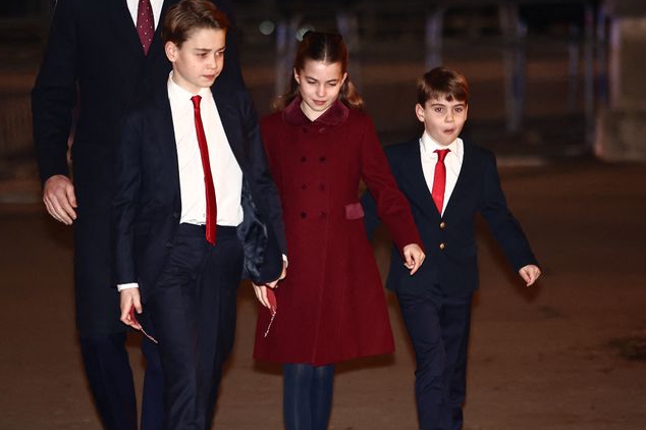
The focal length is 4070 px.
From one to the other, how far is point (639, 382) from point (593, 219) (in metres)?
9.78

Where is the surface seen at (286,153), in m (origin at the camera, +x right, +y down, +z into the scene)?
(-0.12, -0.20, 13.39)

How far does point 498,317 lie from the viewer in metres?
20.4

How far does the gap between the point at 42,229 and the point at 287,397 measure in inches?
532

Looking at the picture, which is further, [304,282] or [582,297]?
[582,297]

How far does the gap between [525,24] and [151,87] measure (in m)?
28.2

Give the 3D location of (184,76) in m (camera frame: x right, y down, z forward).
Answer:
(-0.42, -0.42, 12.41)

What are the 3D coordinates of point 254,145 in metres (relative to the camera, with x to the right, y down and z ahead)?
(-0.21, -0.22, 12.64)

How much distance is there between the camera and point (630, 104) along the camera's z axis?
33915 millimetres

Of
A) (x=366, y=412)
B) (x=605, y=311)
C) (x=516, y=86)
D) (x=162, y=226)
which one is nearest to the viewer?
(x=162, y=226)

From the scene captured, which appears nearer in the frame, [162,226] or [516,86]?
[162,226]

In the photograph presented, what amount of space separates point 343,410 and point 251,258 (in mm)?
3829

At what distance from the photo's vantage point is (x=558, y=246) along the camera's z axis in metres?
24.9

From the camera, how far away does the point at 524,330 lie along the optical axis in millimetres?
19708

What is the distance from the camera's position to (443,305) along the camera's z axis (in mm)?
14175

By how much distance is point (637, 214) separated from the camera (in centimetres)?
2732

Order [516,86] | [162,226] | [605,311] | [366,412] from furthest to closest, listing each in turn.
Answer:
1. [516,86]
2. [605,311]
3. [366,412]
4. [162,226]

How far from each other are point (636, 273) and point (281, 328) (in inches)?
370

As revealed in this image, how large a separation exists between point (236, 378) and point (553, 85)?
2205cm

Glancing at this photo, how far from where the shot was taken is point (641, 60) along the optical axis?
111 feet

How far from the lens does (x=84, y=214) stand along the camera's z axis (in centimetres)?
1329

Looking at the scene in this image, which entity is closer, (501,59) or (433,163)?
(433,163)

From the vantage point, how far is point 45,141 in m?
13.3
